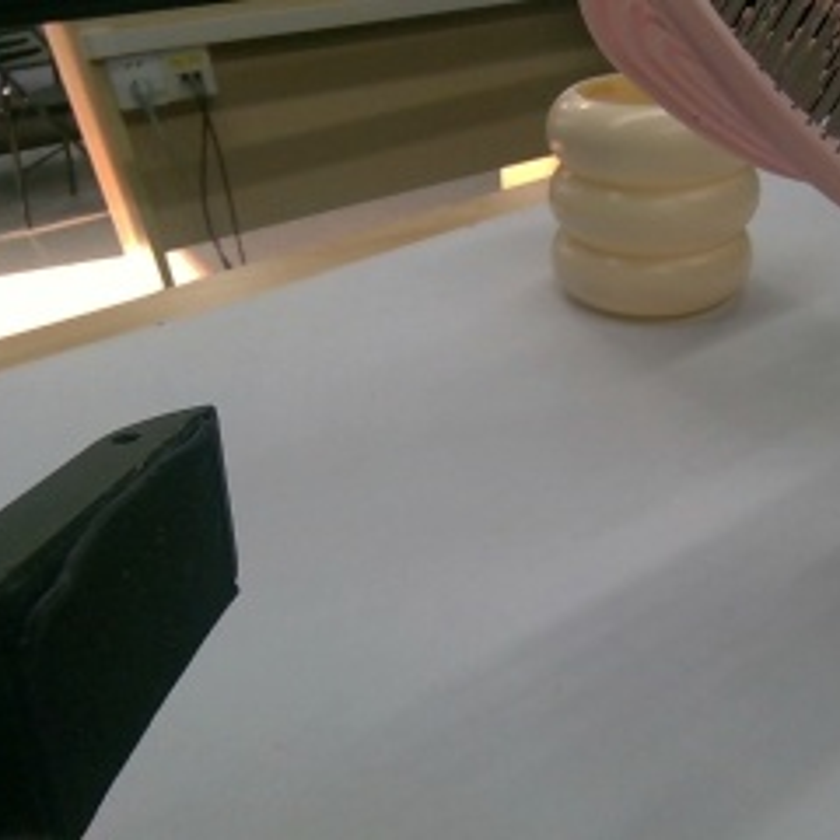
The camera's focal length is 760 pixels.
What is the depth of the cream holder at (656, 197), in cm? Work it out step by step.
True size ~ 9.7 cm
Edge pixels: (551, 196), (757, 196)
Apparent size = 757 - 551 = 206 px
Distance = focal length * true size / apparent size = 760 * 9.7 / 206 = 35.8 cm
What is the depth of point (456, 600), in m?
0.240
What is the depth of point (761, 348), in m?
0.355
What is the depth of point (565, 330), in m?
0.378
